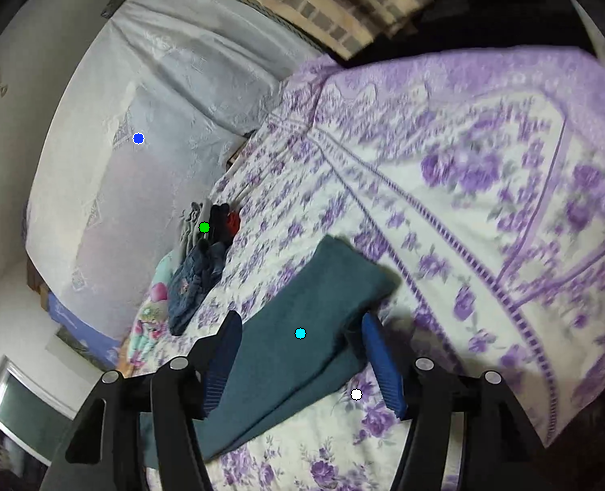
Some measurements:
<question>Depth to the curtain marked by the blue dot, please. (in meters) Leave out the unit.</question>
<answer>0.791</answer>
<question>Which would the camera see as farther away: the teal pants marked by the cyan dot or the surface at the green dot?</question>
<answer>surface at the green dot</answer>
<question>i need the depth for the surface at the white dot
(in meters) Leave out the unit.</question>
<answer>0.116</answer>
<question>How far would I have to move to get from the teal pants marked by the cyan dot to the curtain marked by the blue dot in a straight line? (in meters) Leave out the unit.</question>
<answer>1.044</answer>
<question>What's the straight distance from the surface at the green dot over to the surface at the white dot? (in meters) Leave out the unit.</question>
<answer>0.602</answer>
